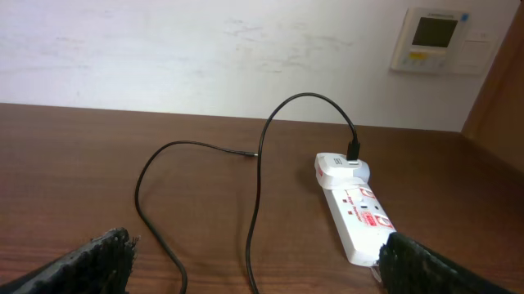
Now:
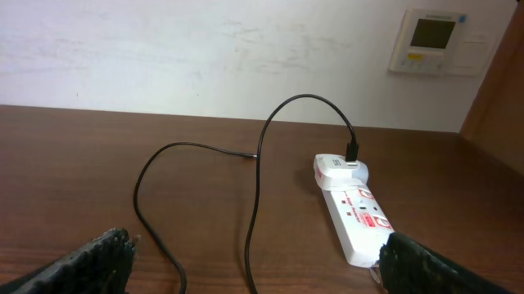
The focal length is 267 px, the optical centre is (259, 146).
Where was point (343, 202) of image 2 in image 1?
[344, 201]
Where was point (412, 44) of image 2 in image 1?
[414, 43]
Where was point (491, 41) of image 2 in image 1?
[494, 40]
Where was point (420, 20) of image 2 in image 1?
[422, 19]
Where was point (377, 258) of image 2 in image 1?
[377, 258]
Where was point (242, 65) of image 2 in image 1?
[243, 64]
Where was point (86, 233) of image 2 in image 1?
[87, 232]
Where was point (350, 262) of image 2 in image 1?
[351, 261]
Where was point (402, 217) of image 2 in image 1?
[404, 216]
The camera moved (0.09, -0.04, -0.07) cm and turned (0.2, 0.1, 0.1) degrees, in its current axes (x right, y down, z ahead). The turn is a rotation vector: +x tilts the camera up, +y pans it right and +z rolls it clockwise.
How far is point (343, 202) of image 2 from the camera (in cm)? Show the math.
Same point in image 1: (344, 201)
Lens distortion: small
With the camera's turn undone = (344, 201) rotated by (-0.2, -0.1, -0.1) degrees = (344, 202)
Disparity in x = 344 - 343 = 1 px, too small to triangulate
Depth: about 34.8 cm
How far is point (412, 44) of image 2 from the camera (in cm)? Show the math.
Same point in image 1: (414, 43)
Lens distortion: small
With the camera's turn undone = (414, 43) rotated by (-0.2, -0.1, -0.1) degrees = (413, 44)
Disparity in x = 413 - 412 = 1 px, too small to triangulate
Depth: about 54.6 cm
